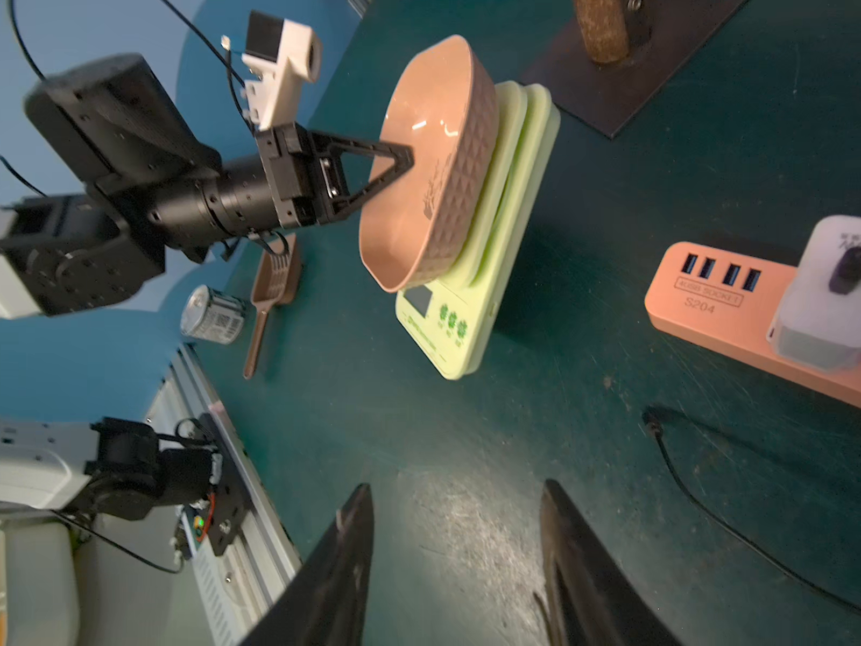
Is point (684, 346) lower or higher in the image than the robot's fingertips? Higher.
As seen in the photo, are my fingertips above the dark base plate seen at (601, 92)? No.
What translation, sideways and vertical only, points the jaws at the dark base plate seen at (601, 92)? 0.136 meters to the right, 0.100 meters up.
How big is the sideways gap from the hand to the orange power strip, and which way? 0.153 meters to the right.
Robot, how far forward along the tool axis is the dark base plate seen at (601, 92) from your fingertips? 0.315 meters.
